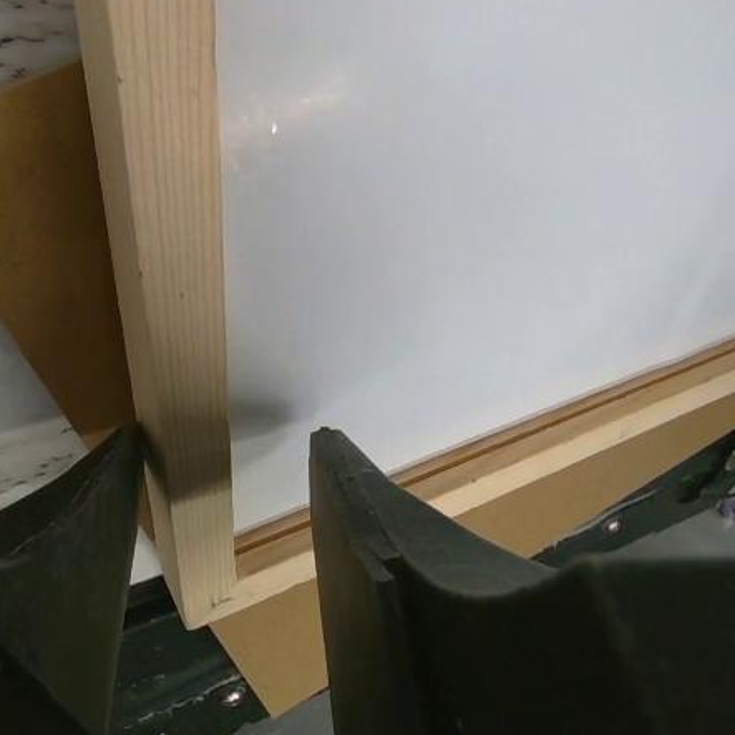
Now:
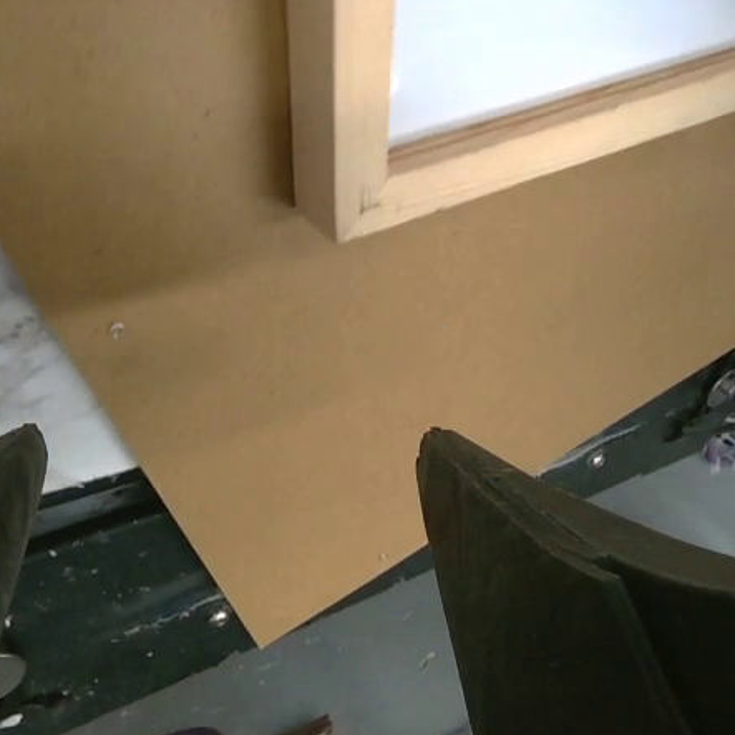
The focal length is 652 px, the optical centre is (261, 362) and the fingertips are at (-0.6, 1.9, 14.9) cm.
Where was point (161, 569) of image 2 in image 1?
[177, 659]
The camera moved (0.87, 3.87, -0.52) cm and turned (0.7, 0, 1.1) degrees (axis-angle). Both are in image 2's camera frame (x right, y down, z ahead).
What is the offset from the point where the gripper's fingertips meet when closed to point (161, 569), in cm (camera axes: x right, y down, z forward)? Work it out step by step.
Same point in image 1: (177, 659)
Lens distortion: small
Corrected for the turn = (177, 659) rotated by (-0.7, 0, -1.1) degrees = (182, 670)
Shift in y = 670 - 569 = 101 px
Pixels from centre = 670 - 362 = 308 px
Depth = (focal length * move down - pixels from centre * move ahead) / shift = (652 * 3.87 - 308 * (-0.52)) / 101 = (2523.24 - (-160.16)) / 101 = 2683.4 / 101 = 26.6 cm
Right of the camera = (x - centre x) * depth / focal length = (161 - 261) * 26.6 / 652 = -4.1 cm
Down from the camera = (y - centre y) * depth / focal length = (569 - 362) * 26.6 / 652 = 8.4 cm
From the fingertips = (right, down, depth) - fingertips = (-4.1, 8.4, 26.6) - (-0.6, 1.9, 14.9) = (-3.5, 6.5, 11.7) cm
Between the fingers? no
